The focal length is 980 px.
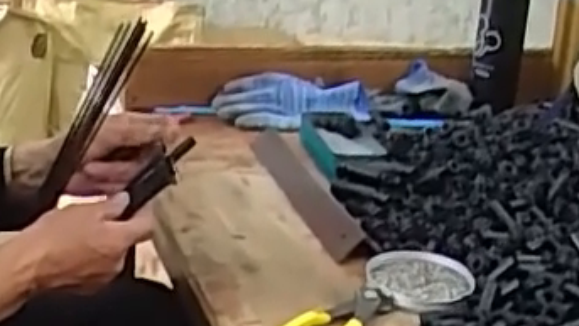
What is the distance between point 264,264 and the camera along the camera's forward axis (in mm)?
861

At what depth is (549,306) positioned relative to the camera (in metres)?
0.768

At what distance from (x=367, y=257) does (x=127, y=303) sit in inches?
9.19

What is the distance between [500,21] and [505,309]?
59.6 centimetres

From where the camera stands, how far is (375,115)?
1238 mm

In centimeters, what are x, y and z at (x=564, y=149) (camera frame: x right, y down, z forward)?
(28.6, -1.4, 102.0)

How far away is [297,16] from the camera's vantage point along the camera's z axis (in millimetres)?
2806

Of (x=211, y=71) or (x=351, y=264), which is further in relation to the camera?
(x=211, y=71)

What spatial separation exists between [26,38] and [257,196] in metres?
1.179

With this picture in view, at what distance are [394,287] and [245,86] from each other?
0.459 m

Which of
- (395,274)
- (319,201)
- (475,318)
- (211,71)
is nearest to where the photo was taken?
(475,318)

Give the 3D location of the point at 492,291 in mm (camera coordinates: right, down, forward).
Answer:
(161, 102, 789)

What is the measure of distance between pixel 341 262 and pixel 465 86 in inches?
18.39

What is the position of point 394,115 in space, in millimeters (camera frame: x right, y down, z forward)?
(133, -60, 1245)

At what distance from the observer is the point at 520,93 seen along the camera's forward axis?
1353mm

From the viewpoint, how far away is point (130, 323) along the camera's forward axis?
2.989 ft

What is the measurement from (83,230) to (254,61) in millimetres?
481

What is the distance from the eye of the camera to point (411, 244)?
2.906 ft

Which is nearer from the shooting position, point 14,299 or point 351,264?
point 14,299

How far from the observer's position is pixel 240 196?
1007 millimetres

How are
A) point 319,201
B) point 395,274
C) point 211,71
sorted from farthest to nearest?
point 211,71 > point 319,201 > point 395,274

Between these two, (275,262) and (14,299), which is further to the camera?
(275,262)

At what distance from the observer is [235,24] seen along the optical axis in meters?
2.944
